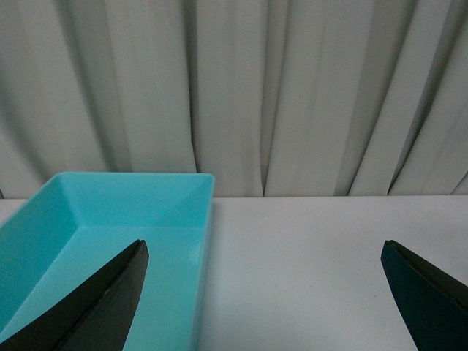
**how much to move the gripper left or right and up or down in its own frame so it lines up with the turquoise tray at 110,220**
211 millimeters to the left, then 228 millimeters down

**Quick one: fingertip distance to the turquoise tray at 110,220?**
About 435 millimeters

